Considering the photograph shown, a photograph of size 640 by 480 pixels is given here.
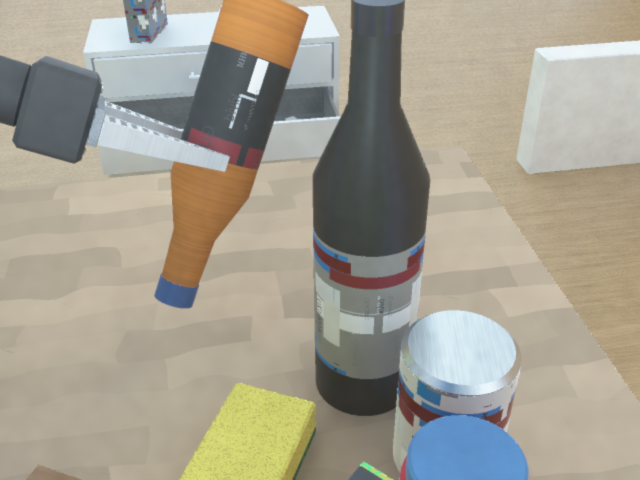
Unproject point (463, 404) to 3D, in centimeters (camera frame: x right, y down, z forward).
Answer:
(8.4, 9.7, 42.7)

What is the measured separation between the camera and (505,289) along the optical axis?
666 millimetres

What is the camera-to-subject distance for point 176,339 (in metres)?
0.615

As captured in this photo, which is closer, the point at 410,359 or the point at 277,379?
the point at 410,359

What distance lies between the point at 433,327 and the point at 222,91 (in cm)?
21.2

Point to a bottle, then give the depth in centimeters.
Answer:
(227, 129), 49.9 centimeters

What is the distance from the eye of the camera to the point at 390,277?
47.1 cm

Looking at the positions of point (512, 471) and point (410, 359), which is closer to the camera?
point (512, 471)

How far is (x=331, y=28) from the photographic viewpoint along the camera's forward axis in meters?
2.022

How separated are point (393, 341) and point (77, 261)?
1.155 ft

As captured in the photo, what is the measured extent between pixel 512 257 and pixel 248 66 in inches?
13.58

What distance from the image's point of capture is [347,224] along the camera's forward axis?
1.471ft

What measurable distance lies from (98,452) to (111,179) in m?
0.389

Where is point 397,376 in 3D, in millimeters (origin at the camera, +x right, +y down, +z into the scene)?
(57, 100, 532)

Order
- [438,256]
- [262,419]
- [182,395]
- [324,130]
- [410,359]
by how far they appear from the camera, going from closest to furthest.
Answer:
[410,359] < [262,419] < [182,395] < [438,256] < [324,130]

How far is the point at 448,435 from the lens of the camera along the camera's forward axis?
1.308 feet

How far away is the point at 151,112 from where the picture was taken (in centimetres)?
207.7

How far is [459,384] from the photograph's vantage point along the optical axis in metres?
0.424
